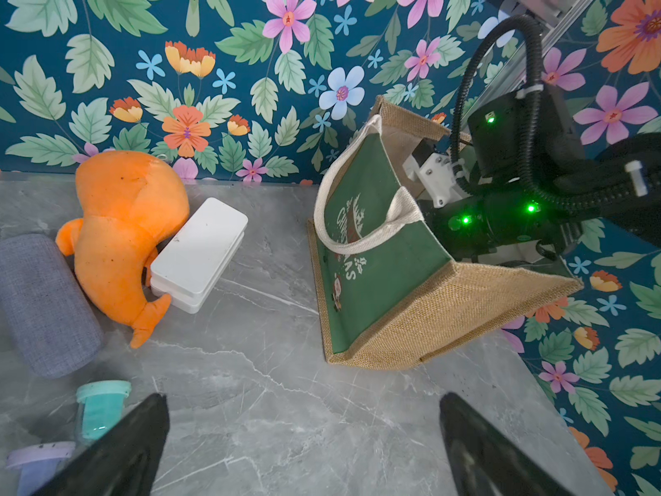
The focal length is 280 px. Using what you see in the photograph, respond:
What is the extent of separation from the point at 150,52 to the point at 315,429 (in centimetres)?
47.5

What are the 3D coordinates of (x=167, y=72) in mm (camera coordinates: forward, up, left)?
(344, 213, 212)

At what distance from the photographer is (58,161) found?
36.5 centimetres

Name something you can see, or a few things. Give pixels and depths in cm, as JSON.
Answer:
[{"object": "grey fabric case", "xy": [40, 301], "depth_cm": 24.7}, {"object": "canvas bag", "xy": [439, 313], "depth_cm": 30.8}, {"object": "orange plush", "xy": [126, 232], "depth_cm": 29.5}, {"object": "white box", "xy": [198, 250], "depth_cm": 33.6}, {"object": "teal hourglass", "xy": [99, 408], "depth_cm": 23.7}]

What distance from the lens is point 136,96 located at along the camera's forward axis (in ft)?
1.145

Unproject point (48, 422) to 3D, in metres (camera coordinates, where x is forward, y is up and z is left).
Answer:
(0.233, -0.151, 0.260)

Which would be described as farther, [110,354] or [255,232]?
[255,232]

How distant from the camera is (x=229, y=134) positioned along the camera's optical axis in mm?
445

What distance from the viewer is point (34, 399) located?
0.237m

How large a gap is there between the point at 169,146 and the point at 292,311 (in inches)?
12.17

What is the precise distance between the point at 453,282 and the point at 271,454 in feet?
0.853

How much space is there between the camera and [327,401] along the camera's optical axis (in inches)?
14.34

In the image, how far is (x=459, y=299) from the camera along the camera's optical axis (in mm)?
292

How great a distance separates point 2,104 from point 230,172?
0.289 m

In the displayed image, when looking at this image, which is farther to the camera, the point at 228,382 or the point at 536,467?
the point at 228,382

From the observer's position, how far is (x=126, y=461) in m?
0.067

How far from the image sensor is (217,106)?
15.83 inches

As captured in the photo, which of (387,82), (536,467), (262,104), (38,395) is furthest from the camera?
(387,82)
